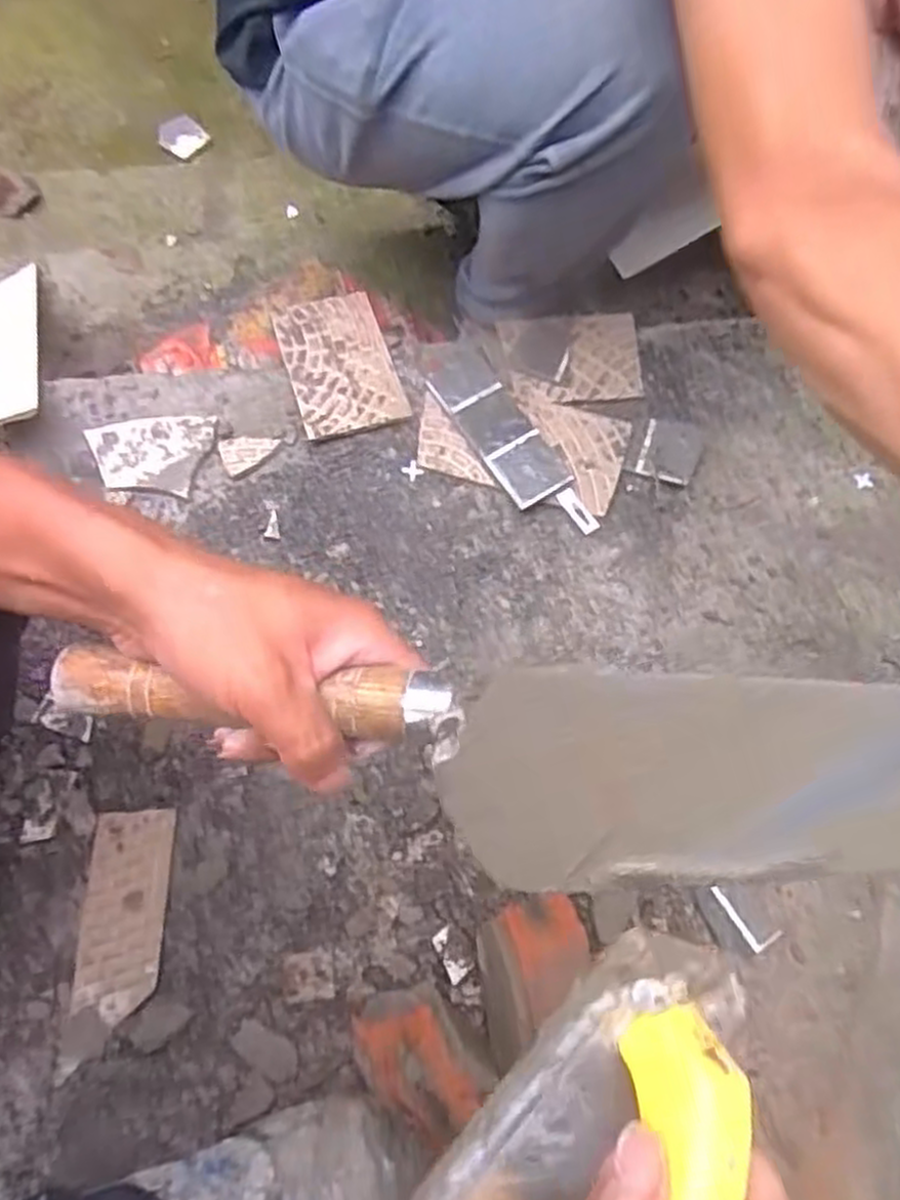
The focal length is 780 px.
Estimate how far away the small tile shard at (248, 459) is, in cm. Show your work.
Edge pixels: (221, 462), (281, 442)
True size ~ 5.8 cm
Size in pixels = sqrt((281 - 221)**2 + (462 - 442)**2) = 63 px
Distance from the camera = focal length * true size / size in pixels = 780 * 5.8 / 63 = 71.8 cm
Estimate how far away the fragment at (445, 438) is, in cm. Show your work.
Edge pixels: (423, 395), (493, 487)
True size ~ 10.8 cm
Size in pixels = sqrt((493 - 423)**2 + (487 - 395)**2) = 116 px
Distance from the camera = focal length * true size / size in pixels = 780 * 10.8 / 116 = 72.6 cm
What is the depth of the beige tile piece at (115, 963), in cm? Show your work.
Edge pixels: (174, 811), (58, 1085)
True size ~ 21.5 cm
Size in pixels = sqrt((174 - 58)**2 + (1085 - 811)**2) = 298 px
Distance from the camera = focal length * true size / size in pixels = 780 * 21.5 / 298 = 56.3 cm
